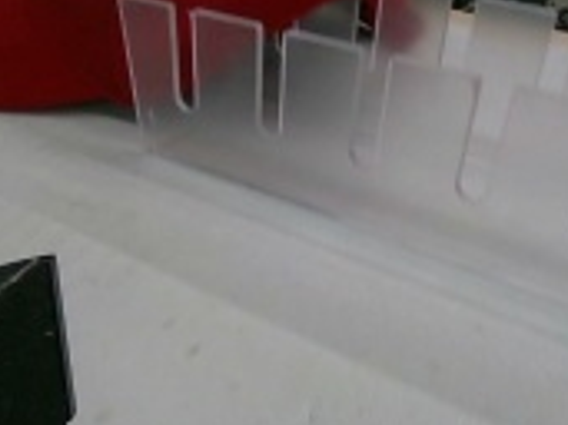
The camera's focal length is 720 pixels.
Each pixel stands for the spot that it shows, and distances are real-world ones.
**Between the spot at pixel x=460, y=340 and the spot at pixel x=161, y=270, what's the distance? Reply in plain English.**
Roughly 101 mm.

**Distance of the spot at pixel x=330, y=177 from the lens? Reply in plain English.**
Depth: 255 mm.

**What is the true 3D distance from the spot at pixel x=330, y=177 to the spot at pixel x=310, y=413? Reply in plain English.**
About 92 mm apart.

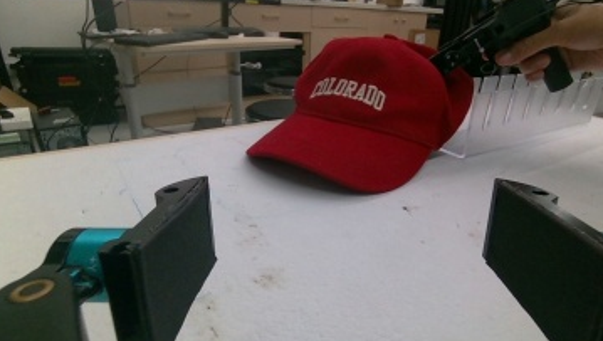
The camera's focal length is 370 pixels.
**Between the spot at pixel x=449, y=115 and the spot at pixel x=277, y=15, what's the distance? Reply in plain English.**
Roughly 2525 mm.

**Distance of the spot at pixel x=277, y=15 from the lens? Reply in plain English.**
Depth: 2629 mm.

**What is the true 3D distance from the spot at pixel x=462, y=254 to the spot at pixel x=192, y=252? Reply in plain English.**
About 188 mm apart.

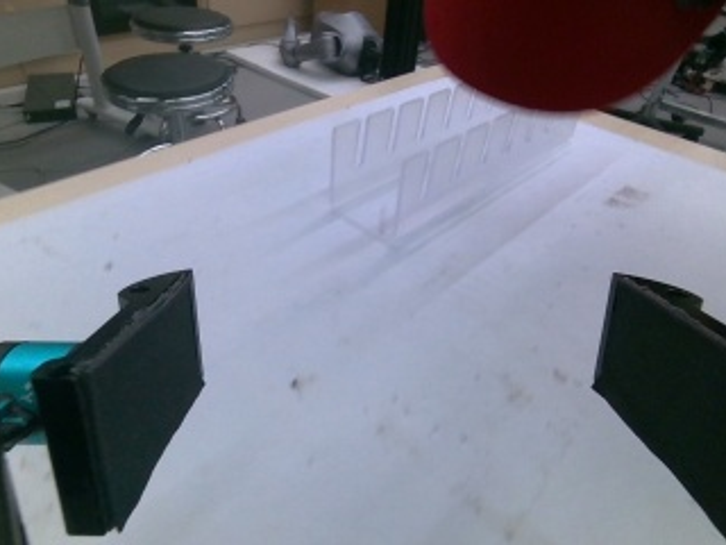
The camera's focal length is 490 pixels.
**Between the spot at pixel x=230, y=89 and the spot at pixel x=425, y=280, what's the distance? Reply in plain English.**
Roughly 1094 mm.

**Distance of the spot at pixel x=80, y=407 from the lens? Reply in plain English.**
Depth: 62 mm.

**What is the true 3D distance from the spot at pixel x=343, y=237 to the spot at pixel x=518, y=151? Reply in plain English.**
About 191 mm apart.

